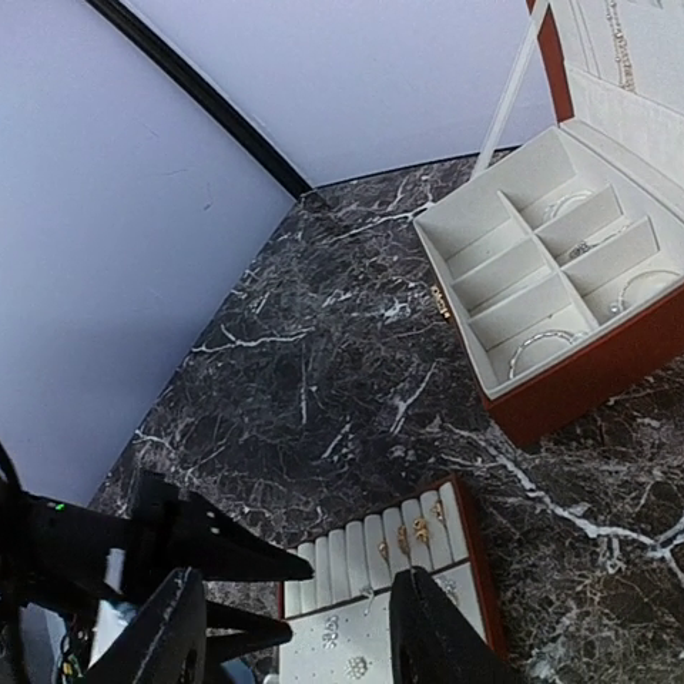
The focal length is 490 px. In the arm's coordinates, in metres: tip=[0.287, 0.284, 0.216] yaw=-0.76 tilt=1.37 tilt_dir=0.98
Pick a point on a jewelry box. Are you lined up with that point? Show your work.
Jewelry box: at (612, 184)
Going straight down, the gripper lands at: (546, 667)
Gap right in the picture ~ 0.184 m
Gap up in the picture ~ 0.284 m
Picture right, in the arm's axes = (cos(yaw), sin(yaw)) = (cos(-0.76), sin(-0.76)) = (0.725, -0.689)
Picture up, in the arm's axes = (-sin(yaw), cos(yaw)) = (0.689, 0.725)
Move = gap right * picture right + gap up * picture up = 0.184 * (0.725, -0.689) + 0.284 * (0.689, 0.725) = (0.329, 0.079) m
Goal = tip + move = (0.287, 0.284) + (0.329, 0.079) = (0.616, 0.363) m
Length of the move = sqrt(0.329**2 + 0.079**2) = 0.338 m
Lined up (within 0.02 m)? 0.338 >= 0.02, so no
